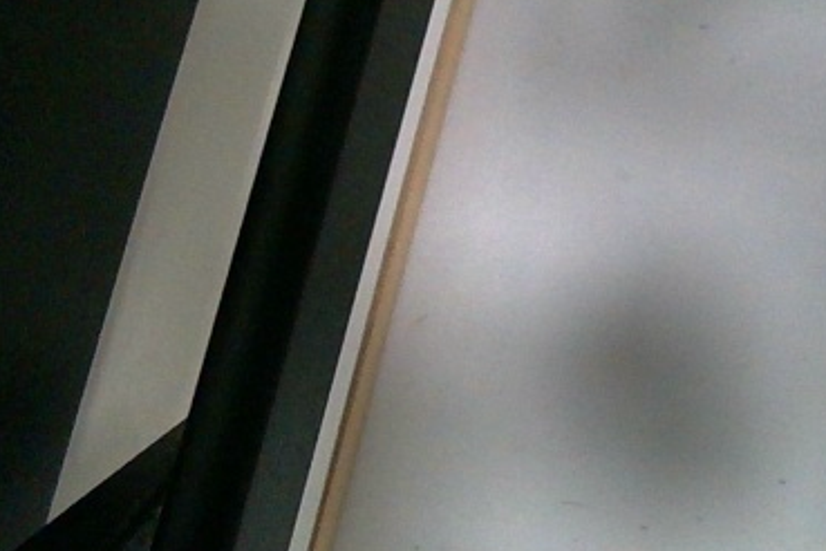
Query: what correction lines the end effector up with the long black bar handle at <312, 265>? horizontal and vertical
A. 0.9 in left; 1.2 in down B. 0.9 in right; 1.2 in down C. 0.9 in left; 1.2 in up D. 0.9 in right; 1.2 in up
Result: C
